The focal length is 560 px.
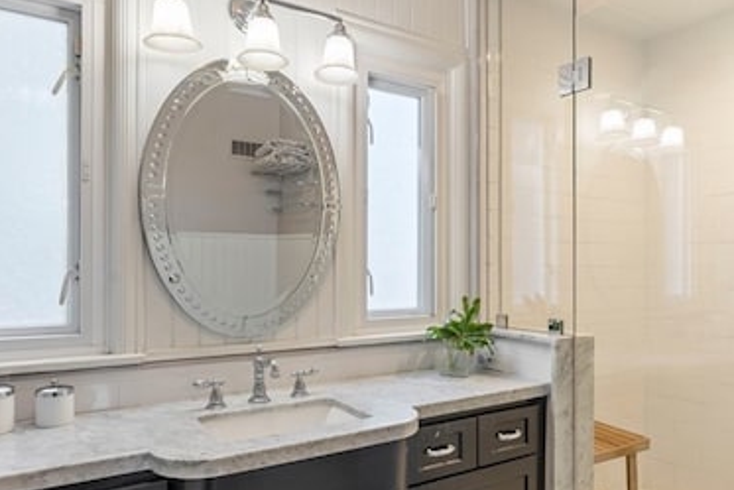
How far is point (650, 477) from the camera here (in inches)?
109

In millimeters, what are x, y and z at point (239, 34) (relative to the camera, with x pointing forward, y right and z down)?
(2038, -443, -731)

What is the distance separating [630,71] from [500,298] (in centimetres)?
134

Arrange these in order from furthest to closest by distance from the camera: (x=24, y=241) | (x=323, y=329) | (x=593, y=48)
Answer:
(x=593, y=48) → (x=323, y=329) → (x=24, y=241)

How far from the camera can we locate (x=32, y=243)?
1.72 metres

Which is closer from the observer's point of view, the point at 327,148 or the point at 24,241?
the point at 24,241

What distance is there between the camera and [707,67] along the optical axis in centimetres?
276

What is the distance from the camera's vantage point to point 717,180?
2676mm

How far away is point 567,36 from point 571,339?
1292mm

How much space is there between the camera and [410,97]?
2.52 metres

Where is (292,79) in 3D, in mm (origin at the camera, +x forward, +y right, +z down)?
(2134, -271, -606)

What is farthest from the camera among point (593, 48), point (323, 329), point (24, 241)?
point (593, 48)

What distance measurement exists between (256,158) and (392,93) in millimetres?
738

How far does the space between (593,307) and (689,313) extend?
515 millimetres

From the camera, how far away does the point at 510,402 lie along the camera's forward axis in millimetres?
1894

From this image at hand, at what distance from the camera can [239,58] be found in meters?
1.96

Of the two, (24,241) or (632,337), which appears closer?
(24,241)

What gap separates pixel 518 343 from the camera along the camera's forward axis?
217cm

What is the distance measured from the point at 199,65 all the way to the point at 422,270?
3.94 ft

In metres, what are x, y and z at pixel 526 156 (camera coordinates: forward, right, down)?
(2.51, 0.72, -0.39)

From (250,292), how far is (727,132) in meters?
2.37

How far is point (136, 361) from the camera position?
1751 mm
